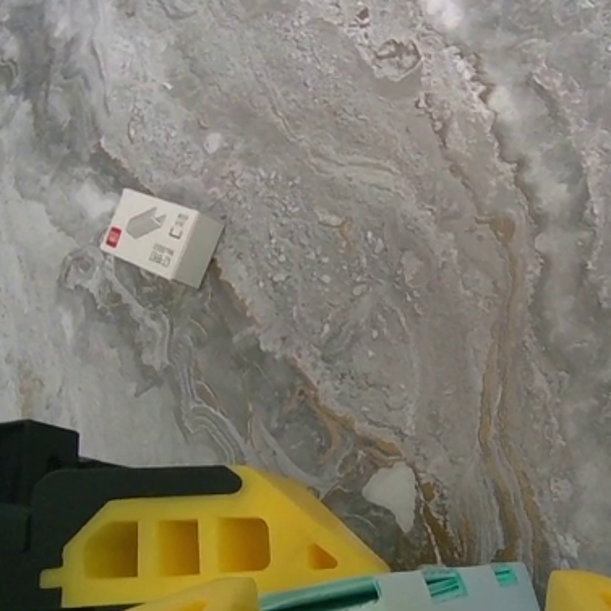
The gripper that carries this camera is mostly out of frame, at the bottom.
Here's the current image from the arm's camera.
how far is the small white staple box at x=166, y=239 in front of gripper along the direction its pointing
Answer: 18.8 centimetres
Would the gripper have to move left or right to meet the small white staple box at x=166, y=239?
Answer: Left
